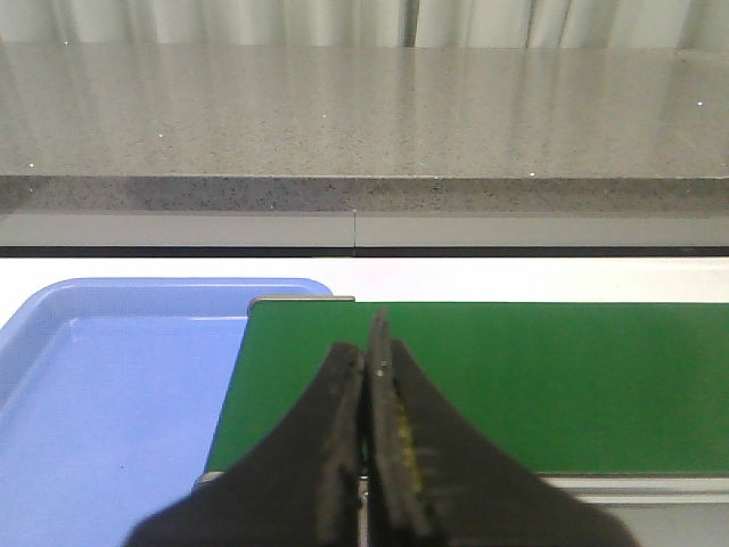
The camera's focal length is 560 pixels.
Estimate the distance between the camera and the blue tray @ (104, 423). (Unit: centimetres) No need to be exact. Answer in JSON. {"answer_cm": 40}
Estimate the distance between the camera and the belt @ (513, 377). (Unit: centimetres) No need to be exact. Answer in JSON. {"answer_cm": 35}
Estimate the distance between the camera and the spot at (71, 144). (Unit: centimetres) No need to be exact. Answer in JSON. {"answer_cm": 61}
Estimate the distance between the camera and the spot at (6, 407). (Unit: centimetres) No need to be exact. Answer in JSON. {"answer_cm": 41}
